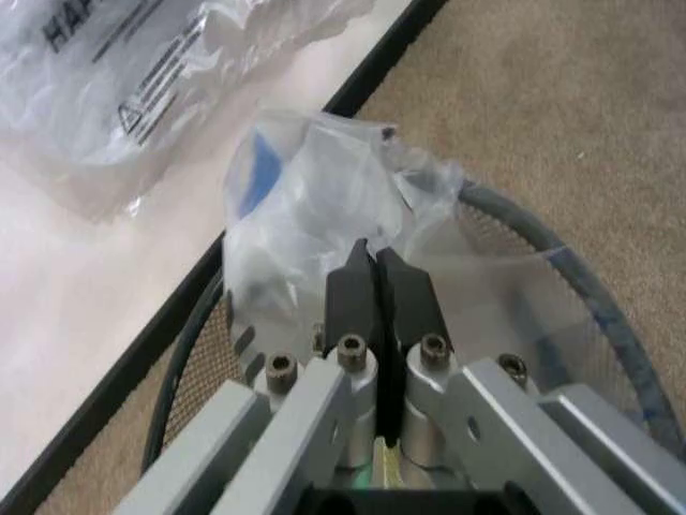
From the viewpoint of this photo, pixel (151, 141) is 31.5 centimeters away.
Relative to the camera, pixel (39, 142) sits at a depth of 26.8 centimeters.
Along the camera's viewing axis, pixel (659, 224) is 39.3 centimeters out.
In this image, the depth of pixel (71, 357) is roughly 42.8 centimeters.
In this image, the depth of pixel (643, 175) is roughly 41.6 centimeters.
